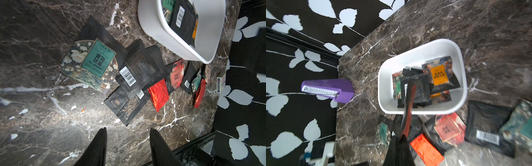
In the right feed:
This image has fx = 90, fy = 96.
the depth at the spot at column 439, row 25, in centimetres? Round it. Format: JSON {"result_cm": 29}
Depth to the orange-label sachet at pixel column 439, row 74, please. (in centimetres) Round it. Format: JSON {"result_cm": 26}
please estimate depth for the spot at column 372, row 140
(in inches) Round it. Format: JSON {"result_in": 15}
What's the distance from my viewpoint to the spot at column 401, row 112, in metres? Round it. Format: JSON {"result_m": 0.26}
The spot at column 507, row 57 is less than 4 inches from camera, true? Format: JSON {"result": false}
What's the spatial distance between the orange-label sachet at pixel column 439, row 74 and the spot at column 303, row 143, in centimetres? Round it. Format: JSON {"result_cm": 71}
